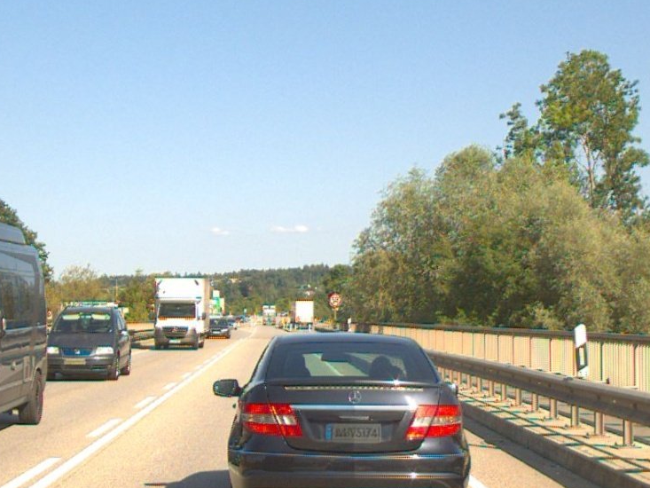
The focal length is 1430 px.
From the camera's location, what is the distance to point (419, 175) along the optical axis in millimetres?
69414

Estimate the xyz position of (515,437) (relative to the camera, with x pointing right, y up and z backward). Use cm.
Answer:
(242, -234, -1810)

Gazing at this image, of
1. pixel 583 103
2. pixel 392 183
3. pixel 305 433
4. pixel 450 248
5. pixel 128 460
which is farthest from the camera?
pixel 583 103

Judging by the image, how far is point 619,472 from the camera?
12.7 meters

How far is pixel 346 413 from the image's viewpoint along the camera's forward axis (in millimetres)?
8790

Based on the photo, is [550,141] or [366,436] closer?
[366,436]

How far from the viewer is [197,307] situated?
220 feet

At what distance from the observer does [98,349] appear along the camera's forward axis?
33786 mm

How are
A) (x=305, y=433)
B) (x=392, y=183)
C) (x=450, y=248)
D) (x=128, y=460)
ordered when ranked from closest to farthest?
(x=305, y=433), (x=128, y=460), (x=450, y=248), (x=392, y=183)

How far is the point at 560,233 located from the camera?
188ft

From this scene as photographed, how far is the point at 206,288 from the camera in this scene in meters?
68.3

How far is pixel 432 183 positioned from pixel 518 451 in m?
52.4

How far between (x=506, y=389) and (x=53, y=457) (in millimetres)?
9508

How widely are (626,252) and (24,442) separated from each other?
42584 millimetres

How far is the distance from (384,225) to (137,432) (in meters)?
49.6

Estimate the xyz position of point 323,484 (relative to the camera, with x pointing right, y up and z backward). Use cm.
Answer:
(-1, -143, -889)

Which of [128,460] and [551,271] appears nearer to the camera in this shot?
[128,460]

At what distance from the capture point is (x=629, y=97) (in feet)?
261

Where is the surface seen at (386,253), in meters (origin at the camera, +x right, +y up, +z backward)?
(2.97, -0.44, -69.37)

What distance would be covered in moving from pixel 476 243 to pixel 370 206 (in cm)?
1009

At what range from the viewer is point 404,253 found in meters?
68.1

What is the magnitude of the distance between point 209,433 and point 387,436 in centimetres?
994

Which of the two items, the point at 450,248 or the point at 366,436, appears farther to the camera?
the point at 450,248
